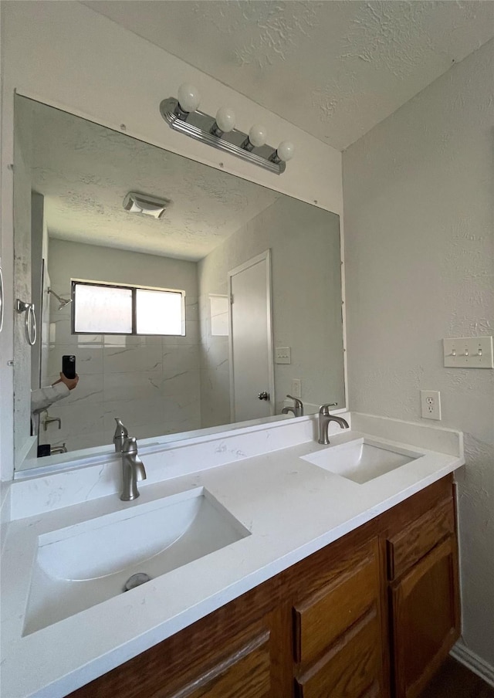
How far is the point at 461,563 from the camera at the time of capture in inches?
44.4

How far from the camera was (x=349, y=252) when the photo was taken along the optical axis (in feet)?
5.08

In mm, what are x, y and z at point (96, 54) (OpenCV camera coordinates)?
(-501, -978, 936)

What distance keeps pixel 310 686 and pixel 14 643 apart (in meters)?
0.66

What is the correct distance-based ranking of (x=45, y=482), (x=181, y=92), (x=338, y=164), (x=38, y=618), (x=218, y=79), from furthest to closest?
(x=338, y=164) > (x=218, y=79) > (x=181, y=92) > (x=45, y=482) > (x=38, y=618)

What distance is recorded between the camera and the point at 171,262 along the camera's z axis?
4.00 ft

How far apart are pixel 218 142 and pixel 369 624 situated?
1738mm

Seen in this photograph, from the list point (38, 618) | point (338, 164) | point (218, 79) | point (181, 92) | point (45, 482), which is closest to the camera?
point (38, 618)

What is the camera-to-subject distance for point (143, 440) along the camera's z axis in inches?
39.6

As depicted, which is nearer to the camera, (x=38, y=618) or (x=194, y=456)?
(x=38, y=618)

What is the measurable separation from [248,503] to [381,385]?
92cm

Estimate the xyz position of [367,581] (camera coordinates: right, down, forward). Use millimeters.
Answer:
(343, 662, 805)

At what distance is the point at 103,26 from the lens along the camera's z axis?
3.10 feet

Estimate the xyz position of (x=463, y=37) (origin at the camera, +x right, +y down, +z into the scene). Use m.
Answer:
(0.79, -1.13, 1.02)

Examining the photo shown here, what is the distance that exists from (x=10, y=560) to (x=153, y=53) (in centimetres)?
160

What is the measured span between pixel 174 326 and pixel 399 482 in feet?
3.38

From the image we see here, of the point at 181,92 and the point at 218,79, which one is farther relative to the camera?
the point at 218,79

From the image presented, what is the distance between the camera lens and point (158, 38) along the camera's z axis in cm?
101

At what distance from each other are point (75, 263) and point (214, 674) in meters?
1.15

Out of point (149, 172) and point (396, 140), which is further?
point (396, 140)

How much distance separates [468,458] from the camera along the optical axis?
1101 mm

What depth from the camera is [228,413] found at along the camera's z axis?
128 centimetres

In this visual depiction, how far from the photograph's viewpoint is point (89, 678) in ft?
1.32
